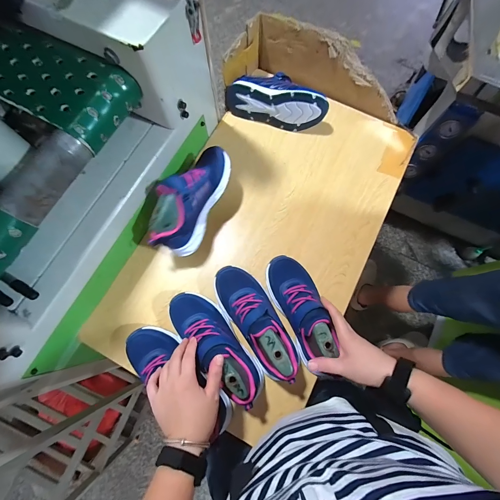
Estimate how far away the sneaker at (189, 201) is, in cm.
54.7
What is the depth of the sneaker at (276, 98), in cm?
64.6
